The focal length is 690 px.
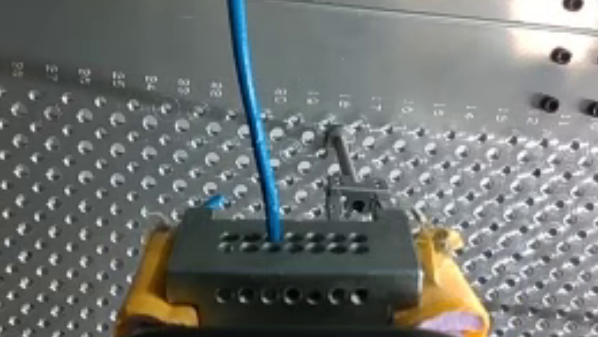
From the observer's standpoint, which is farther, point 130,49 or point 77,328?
point 77,328

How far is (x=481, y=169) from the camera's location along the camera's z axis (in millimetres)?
471

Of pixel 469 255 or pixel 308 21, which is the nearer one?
pixel 308 21

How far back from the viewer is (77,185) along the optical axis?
1.546ft

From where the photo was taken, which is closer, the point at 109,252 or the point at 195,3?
the point at 195,3

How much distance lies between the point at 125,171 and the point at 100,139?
2.7 cm

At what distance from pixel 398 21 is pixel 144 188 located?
19.9 cm

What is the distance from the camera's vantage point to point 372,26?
17.41 inches

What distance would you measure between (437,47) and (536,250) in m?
0.162

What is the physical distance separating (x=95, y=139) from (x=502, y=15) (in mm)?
270

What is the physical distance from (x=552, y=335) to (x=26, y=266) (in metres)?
0.376

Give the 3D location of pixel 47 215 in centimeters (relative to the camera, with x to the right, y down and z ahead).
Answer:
(-17.3, 3.3, 47.7)

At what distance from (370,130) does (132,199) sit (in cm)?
16.9

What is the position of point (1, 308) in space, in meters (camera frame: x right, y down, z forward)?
(-0.198, 0.093, 0.458)

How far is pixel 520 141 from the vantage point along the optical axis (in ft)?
1.524

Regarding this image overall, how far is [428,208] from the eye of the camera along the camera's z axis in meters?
0.476

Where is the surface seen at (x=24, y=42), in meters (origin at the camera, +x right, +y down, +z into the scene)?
(-0.171, -0.078, 0.443)

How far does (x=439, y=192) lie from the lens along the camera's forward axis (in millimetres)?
478

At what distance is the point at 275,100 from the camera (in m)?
0.456

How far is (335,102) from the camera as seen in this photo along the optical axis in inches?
18.00

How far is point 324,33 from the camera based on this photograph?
444 mm
